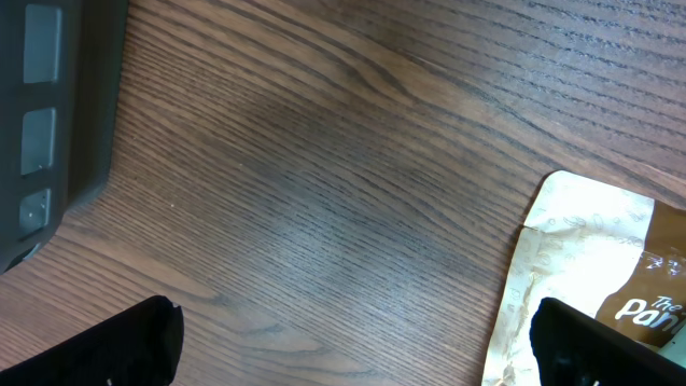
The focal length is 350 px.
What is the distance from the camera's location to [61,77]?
134 mm

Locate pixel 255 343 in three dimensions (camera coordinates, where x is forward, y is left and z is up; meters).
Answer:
(0.218, 0.055, -0.094)

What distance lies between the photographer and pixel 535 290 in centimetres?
15.8

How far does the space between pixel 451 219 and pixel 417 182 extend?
2.4cm

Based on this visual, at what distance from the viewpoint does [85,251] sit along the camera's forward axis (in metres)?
0.223

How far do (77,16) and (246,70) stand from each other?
0.064 m

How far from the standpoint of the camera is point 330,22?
146 millimetres

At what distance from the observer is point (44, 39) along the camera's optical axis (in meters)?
0.123

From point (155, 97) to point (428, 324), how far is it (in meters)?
0.183

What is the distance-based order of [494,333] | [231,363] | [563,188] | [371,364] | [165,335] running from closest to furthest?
[165,335] < [563,188] < [494,333] < [371,364] < [231,363]

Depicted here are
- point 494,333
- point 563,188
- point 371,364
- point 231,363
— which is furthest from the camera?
point 231,363

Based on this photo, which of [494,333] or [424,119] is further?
[494,333]

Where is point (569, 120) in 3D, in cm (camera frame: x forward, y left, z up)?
(14.0, -9.1, 2.9)

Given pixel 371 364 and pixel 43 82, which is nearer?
pixel 43 82

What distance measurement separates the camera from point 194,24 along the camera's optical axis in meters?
0.158

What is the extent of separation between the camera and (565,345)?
7.9 centimetres

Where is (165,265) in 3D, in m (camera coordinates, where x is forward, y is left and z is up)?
(0.212, 0.108, -0.044)

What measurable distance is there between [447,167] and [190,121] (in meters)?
0.127

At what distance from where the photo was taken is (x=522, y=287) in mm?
162

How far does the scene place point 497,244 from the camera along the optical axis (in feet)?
0.536

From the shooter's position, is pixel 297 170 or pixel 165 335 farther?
pixel 297 170

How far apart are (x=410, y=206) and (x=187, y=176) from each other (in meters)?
0.118

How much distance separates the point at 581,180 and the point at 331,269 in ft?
0.405
